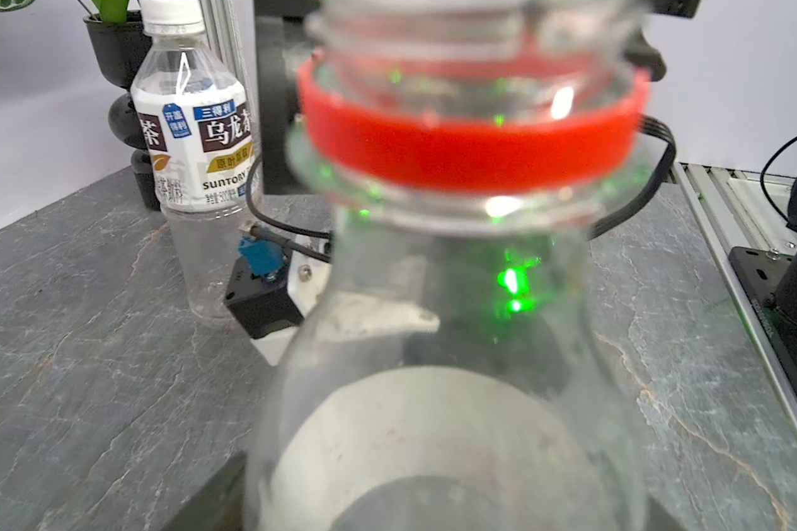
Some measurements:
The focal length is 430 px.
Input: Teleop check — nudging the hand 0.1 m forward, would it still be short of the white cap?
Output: Yes.
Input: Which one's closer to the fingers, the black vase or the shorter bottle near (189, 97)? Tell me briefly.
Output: Pretty sure it's the shorter bottle.
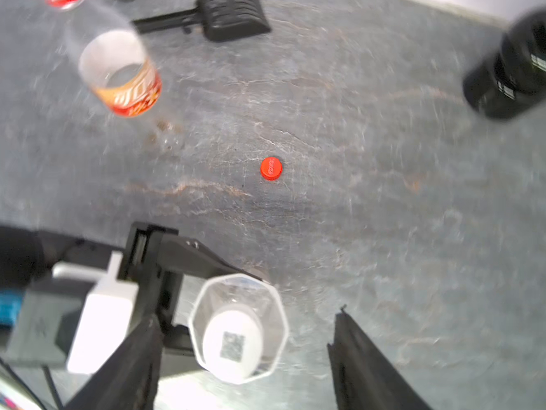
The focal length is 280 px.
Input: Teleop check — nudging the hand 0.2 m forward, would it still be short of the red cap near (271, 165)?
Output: Yes.
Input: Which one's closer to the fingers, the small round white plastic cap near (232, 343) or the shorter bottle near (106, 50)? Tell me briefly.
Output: Pretty sure it's the small round white plastic cap.
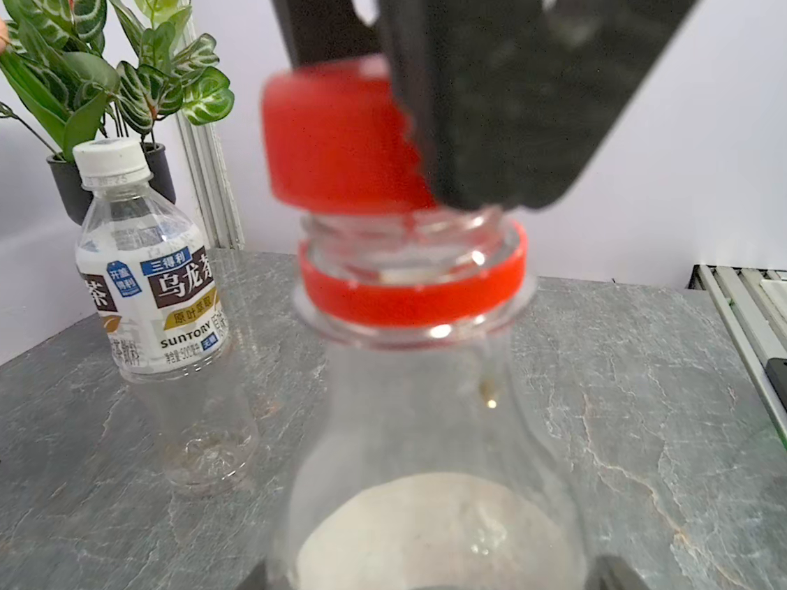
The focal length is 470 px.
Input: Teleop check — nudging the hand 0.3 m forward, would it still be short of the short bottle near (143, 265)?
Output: No.
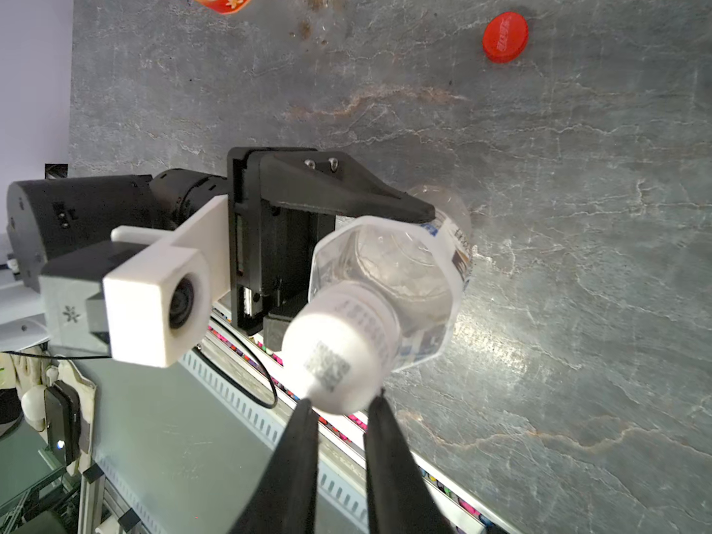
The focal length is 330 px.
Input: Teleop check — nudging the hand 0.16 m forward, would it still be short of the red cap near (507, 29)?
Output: Yes.
